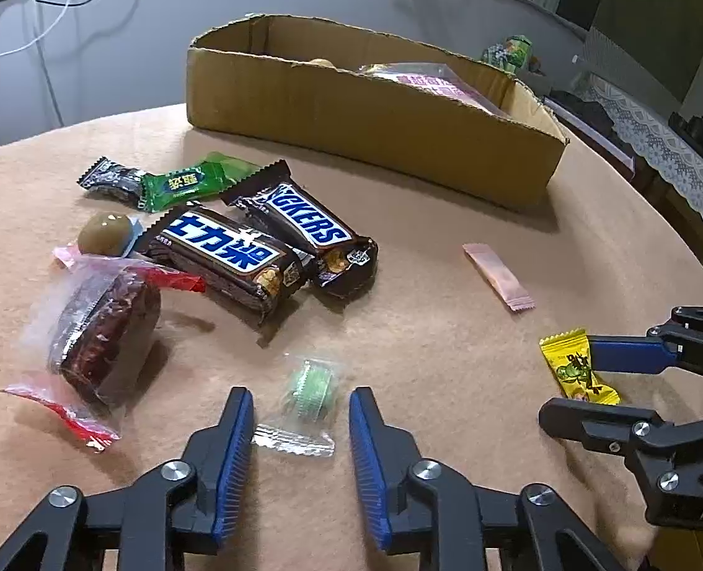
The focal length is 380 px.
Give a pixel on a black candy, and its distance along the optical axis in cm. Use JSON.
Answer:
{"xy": [110, 175], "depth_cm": 17.5}

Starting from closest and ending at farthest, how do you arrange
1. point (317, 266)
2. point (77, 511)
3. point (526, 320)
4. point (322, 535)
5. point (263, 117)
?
1. point (77, 511)
2. point (322, 535)
3. point (317, 266)
4. point (526, 320)
5. point (263, 117)

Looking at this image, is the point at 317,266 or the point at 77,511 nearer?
the point at 77,511

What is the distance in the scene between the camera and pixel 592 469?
0.440 ft

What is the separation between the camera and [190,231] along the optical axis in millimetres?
149

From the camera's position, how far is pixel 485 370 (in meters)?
0.16

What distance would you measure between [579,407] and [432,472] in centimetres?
9.2

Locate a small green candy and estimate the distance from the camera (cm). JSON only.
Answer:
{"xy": [312, 390], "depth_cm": 12.8}

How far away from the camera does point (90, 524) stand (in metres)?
0.05

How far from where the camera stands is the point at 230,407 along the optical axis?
0.10 metres

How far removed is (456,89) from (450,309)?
0.20 m

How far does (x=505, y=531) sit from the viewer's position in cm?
6.5

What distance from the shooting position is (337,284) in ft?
0.53

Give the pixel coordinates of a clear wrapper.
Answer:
[103,328]

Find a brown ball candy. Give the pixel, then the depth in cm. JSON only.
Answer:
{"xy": [103, 232], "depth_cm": 14.2}

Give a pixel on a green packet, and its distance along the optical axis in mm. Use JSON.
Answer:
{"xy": [191, 178], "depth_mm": 188}

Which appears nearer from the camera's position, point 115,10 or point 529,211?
point 529,211

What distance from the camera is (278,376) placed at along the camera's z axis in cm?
13.5

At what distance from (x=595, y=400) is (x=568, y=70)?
50.41 inches

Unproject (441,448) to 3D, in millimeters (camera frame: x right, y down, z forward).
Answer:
(35, 59, 130)

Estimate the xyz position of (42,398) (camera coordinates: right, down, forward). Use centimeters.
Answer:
(-9.5, 3.5, 8.5)

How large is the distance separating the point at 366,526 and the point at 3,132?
795mm

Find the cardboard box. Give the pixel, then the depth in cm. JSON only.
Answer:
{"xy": [371, 116], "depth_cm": 21.4}
